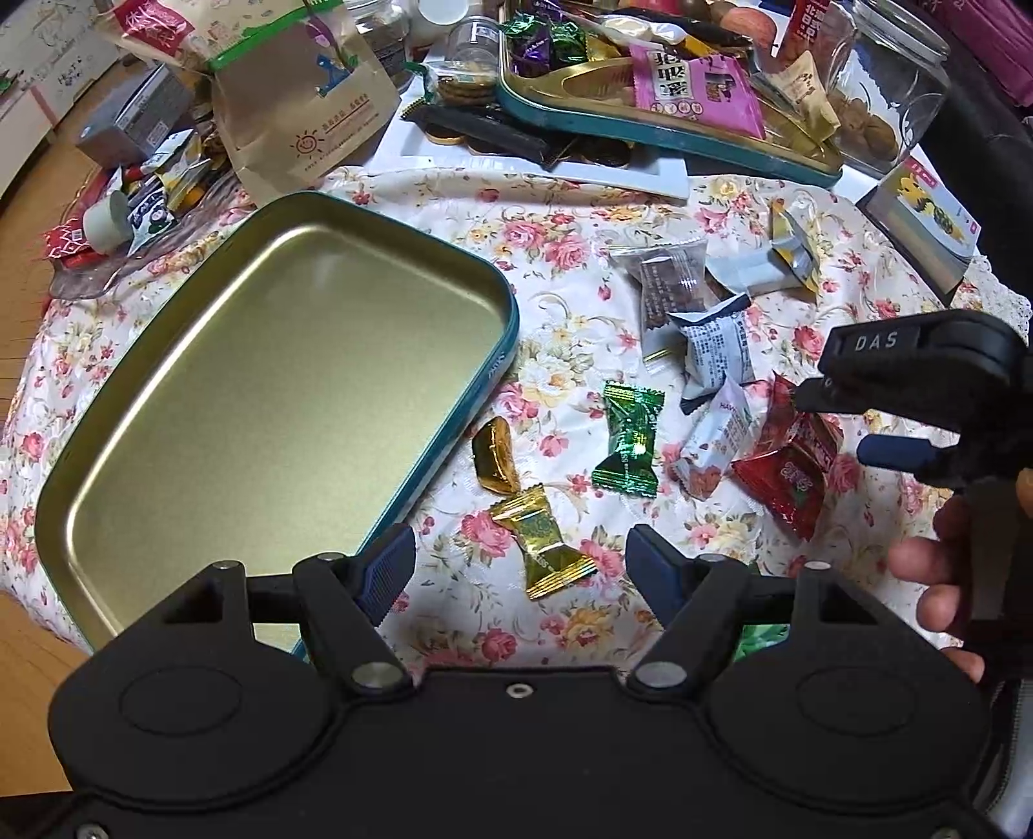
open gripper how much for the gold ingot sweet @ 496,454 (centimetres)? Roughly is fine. It measures about 2 centimetres.
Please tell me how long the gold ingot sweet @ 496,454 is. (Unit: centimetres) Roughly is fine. I make the gold ingot sweet @ 496,454 about 4 centimetres.
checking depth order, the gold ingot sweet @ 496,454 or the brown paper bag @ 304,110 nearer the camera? The gold ingot sweet is closer.
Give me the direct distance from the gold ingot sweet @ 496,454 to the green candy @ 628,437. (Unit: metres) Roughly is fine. Looks like 0.07 metres.
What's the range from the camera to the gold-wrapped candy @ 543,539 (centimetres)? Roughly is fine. 21 centimetres from the camera.
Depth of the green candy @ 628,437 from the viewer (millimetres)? Depth: 233 millimetres.
